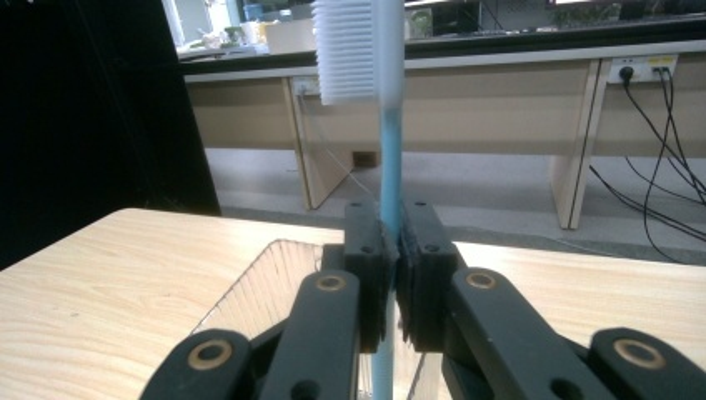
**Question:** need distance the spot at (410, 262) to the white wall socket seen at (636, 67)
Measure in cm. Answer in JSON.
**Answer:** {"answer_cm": 139.8}

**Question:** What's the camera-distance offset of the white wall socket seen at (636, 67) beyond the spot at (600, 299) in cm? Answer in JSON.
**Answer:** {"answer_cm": 79.2}

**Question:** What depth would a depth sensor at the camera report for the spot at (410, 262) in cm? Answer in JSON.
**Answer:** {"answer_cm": 7.9}

